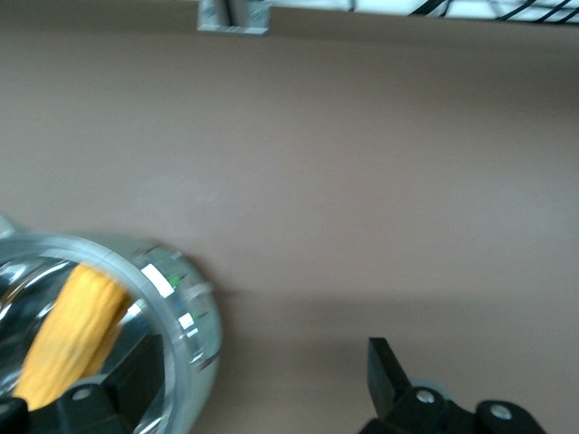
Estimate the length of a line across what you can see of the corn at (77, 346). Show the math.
Real span ≈ 6.2 cm
Edge pixels: (41, 327), (101, 360)
Span in pixels = √((101 − 41)² + (360 − 327)²) = 68 px
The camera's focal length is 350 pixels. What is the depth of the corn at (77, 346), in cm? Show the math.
Depth = focal length × real span / span in pixels = 350 × 6.2 / 68 = 31.9 cm
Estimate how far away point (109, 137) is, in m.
0.412
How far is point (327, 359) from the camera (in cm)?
40.3
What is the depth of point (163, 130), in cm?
41.5
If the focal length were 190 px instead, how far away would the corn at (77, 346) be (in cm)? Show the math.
Depth = focal length × real span / span in pixels = 190 × 6.2 / 68 = 17.3 cm
